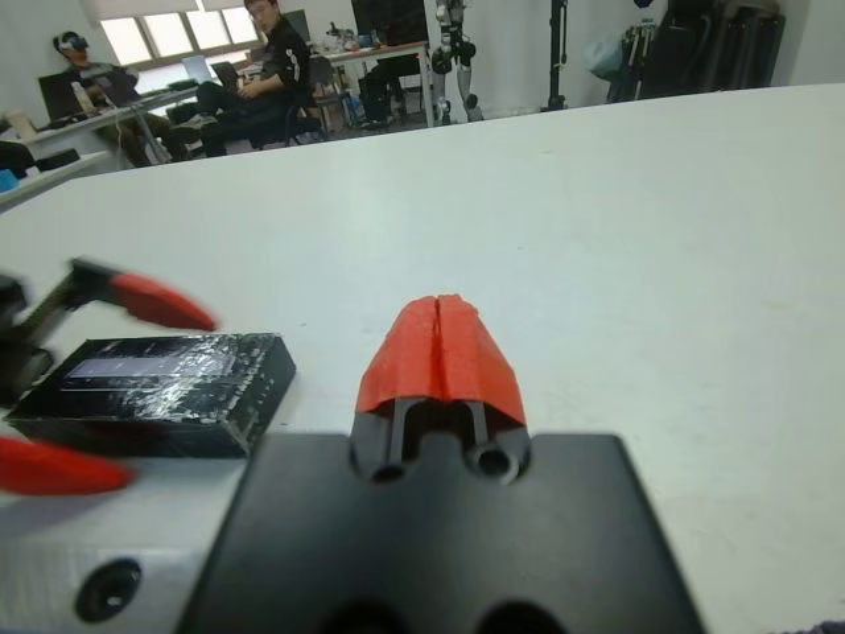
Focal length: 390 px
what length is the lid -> approx. 111 millimeters
